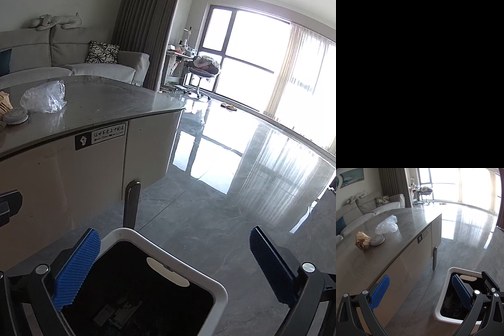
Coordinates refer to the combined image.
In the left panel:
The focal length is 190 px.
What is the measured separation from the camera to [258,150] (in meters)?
1.631

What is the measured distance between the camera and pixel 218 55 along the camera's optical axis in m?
3.327

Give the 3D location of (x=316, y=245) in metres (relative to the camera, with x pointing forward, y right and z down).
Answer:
(0.668, 0.773, 0.393)

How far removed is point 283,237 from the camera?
0.700m

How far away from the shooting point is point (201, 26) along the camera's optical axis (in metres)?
3.123

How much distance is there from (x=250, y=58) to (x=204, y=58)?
0.965 m

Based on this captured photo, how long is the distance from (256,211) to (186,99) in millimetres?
2467

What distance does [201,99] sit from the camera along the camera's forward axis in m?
3.150

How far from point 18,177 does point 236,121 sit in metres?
2.569

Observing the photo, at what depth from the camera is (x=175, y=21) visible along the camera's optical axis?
290.0 centimetres

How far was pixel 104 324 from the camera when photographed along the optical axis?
0.289 metres

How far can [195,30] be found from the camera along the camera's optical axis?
318.3cm

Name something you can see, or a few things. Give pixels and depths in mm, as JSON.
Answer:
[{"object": "bag", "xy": [44, 98], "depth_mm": 267}, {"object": "swivel chair", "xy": [202, 72], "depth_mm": 2992}]

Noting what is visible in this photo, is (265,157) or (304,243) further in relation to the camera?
(265,157)

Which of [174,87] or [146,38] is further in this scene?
[174,87]

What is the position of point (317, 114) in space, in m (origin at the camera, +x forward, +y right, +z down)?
(2.510, 2.758, -1.056)

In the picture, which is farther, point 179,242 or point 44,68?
point 44,68

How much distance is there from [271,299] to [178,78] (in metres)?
3.966
